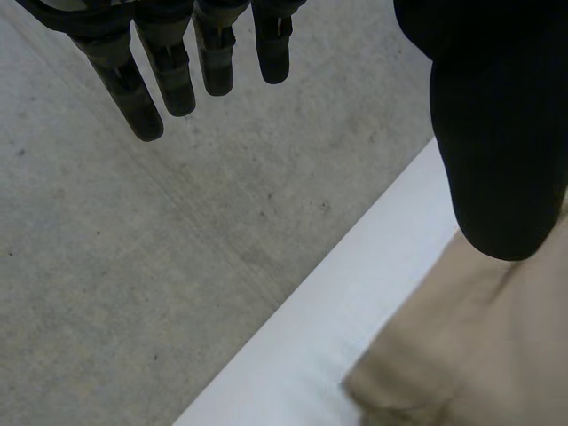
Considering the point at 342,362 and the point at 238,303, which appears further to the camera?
the point at 238,303

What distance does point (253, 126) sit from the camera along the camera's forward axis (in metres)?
0.694

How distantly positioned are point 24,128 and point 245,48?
422 millimetres

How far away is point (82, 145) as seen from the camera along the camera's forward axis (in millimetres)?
581

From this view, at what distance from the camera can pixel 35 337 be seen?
52.8 cm

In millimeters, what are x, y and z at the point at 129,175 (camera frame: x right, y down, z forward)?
(-270, -71, 602)

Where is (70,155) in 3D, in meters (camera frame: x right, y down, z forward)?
(-0.355, -0.100, 0.573)

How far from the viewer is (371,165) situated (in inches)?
30.85

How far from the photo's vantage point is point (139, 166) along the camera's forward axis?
2.002 feet

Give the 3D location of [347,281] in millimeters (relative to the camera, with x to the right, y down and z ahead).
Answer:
(99, 104, 550)

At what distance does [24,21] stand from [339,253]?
672 millimetres

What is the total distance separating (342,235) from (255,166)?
0.232 m

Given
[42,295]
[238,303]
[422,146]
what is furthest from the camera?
[422,146]

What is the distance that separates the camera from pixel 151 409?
57.2 centimetres

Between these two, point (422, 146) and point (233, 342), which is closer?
point (233, 342)

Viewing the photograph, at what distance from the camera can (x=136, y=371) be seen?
570 mm

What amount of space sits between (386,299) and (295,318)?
0.654 ft

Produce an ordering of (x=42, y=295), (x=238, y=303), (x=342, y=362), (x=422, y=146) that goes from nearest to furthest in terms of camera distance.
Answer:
1. (x=342, y=362)
2. (x=42, y=295)
3. (x=238, y=303)
4. (x=422, y=146)

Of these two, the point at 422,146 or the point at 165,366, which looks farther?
the point at 422,146

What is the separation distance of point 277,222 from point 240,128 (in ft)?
0.651

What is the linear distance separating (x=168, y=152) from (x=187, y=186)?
2.81 inches

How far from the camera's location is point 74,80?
589mm

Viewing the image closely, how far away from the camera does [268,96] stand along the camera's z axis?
2.340 ft
